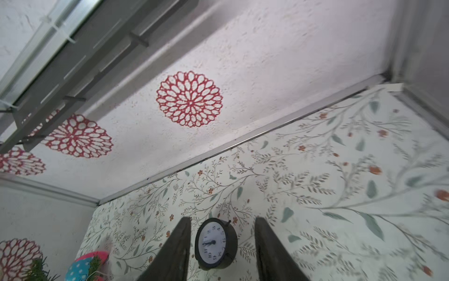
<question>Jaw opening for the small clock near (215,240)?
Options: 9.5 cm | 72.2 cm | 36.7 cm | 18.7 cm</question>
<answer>9.5 cm</answer>
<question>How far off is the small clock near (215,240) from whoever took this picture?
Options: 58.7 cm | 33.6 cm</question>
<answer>33.6 cm</answer>
